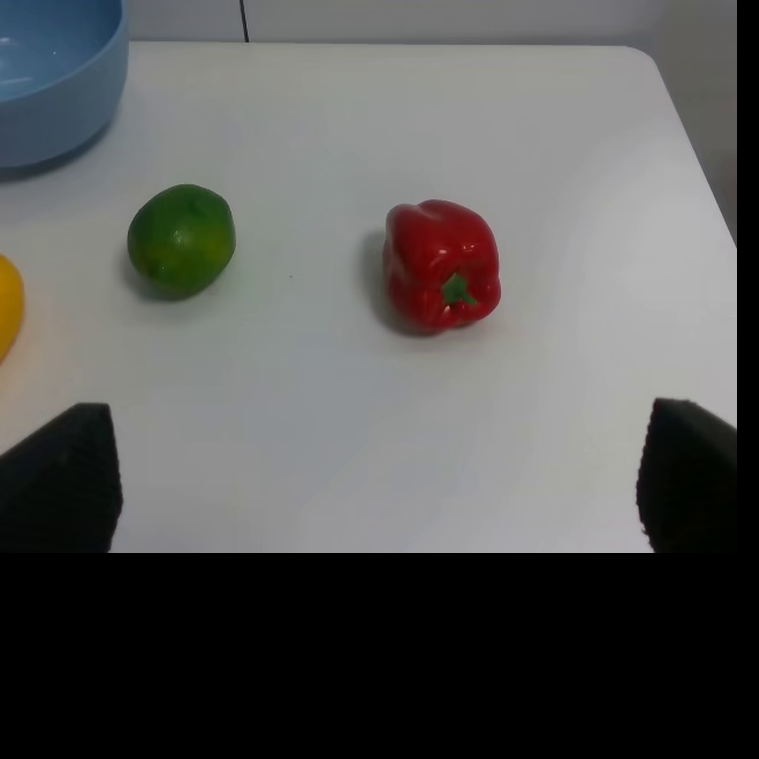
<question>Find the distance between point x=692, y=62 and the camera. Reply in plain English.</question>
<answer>Looking through the camera, point x=692, y=62 is about 0.713 meters away.</answer>
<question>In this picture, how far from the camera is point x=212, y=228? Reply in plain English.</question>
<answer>The camera's distance to point x=212, y=228 comes out to 0.455 meters.</answer>
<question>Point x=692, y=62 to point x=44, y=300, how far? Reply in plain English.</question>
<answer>Point x=692, y=62 and point x=44, y=300 sit about 0.644 meters from each other.</answer>
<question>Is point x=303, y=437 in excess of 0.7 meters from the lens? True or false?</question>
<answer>false</answer>
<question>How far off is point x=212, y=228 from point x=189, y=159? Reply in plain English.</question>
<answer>The 3D distance between point x=189, y=159 and point x=212, y=228 comes to 0.147 meters.</answer>
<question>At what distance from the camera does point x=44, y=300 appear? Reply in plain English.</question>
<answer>The estimated depth of point x=44, y=300 from the camera is 0.482 meters.</answer>
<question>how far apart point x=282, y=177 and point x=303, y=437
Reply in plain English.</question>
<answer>The estimated distance from point x=303, y=437 to point x=282, y=177 is 0.232 meters.</answer>
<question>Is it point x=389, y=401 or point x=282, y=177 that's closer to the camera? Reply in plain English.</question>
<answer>Between point x=389, y=401 and point x=282, y=177, the lens is nearest to point x=389, y=401.</answer>
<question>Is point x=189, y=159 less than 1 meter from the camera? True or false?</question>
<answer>true</answer>
